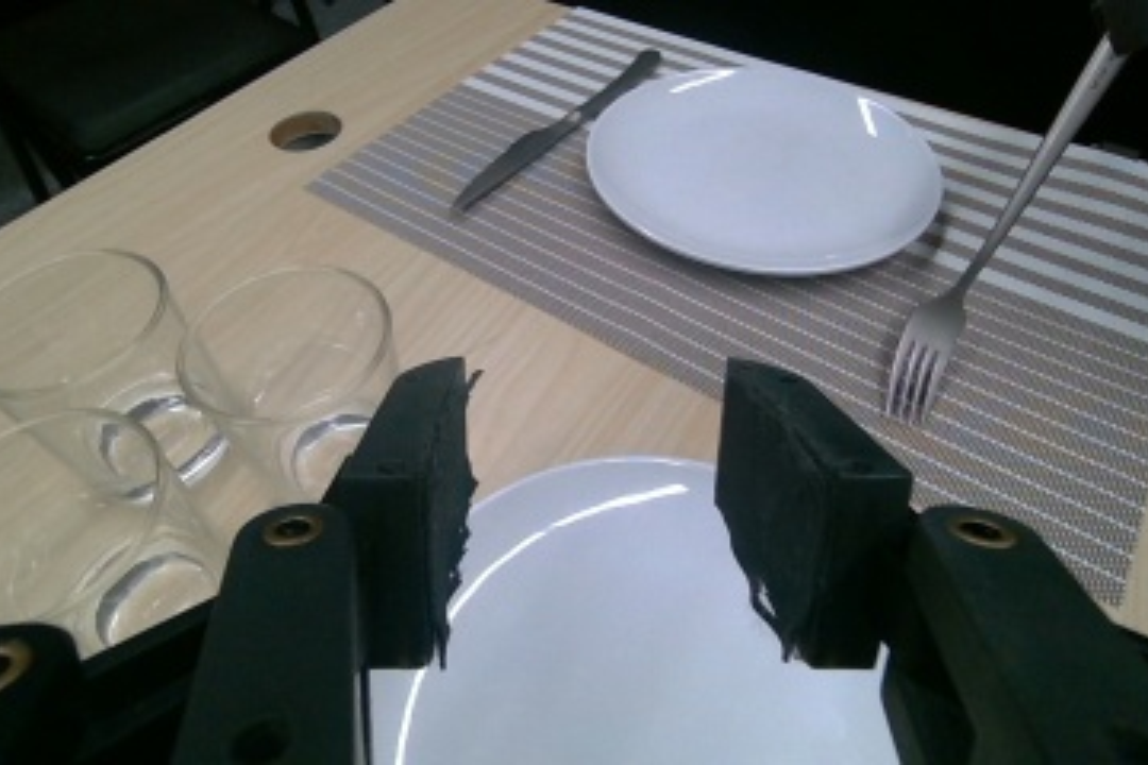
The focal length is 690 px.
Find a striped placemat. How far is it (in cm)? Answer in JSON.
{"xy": [1034, 451], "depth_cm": 29.8}
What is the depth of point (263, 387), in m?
0.313
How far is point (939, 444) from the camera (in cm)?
30.2
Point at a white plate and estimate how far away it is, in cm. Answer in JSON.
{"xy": [757, 167], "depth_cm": 42.0}
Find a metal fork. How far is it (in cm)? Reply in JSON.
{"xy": [935, 326], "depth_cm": 34.1}
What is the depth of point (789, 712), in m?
0.231
